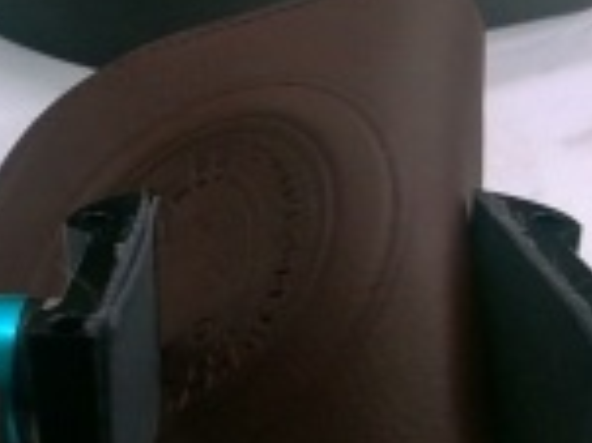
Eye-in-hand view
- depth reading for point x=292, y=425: 96 millimetres.
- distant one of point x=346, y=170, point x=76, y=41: Point x=76, y=41.
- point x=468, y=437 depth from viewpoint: 91 millimetres.
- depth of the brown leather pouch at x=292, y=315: 102 millimetres.
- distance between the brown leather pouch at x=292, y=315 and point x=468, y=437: 25 millimetres.
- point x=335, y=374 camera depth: 97 millimetres.
